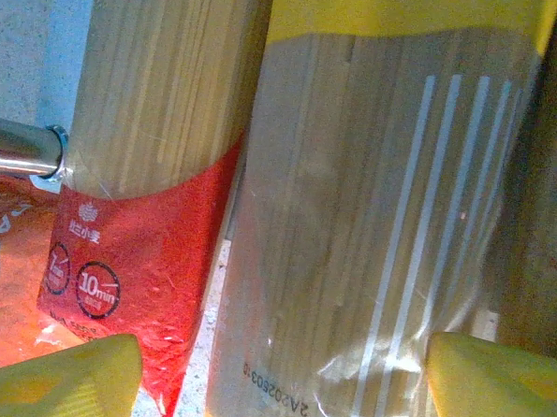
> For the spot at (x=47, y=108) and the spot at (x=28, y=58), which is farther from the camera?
spot at (x=28, y=58)
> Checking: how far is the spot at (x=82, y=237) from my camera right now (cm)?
13.5
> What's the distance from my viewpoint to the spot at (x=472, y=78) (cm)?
8.5
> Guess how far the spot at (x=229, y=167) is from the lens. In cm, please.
13.0
